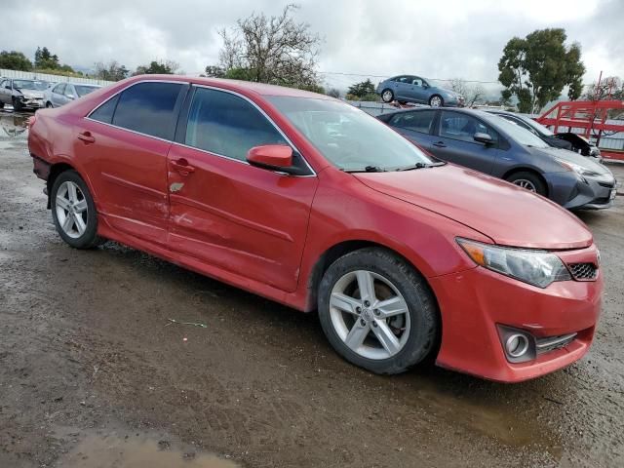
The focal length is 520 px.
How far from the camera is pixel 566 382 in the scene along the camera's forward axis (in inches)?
122

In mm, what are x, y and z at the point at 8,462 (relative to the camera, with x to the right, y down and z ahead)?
(-1235, 929, 2102)

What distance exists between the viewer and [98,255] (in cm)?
462

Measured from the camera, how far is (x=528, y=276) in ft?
8.41

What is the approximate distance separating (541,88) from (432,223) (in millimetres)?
45602

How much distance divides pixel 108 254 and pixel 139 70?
46085 mm

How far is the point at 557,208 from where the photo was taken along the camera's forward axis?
10.9 ft

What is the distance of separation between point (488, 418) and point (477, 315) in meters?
0.56

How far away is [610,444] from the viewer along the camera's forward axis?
2.53 m

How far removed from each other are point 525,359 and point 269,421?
1.34 meters

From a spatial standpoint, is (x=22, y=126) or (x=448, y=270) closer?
(x=448, y=270)

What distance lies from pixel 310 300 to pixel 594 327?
5.38 ft

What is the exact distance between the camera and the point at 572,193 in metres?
7.31

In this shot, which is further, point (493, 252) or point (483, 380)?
point (483, 380)

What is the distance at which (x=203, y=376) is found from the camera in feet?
9.26

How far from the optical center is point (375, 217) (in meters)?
2.84

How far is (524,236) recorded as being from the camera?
269cm

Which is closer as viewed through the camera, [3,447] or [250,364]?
[3,447]

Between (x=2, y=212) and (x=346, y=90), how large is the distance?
38.2 metres

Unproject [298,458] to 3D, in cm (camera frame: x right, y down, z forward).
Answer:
(-6, 98, 226)

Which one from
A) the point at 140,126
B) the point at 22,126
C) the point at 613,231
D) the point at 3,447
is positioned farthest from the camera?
the point at 22,126

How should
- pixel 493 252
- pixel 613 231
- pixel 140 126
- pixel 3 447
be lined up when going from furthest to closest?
pixel 613 231 → pixel 140 126 → pixel 493 252 → pixel 3 447

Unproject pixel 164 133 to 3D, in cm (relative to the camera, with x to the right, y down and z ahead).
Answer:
(-111, -76, 387)
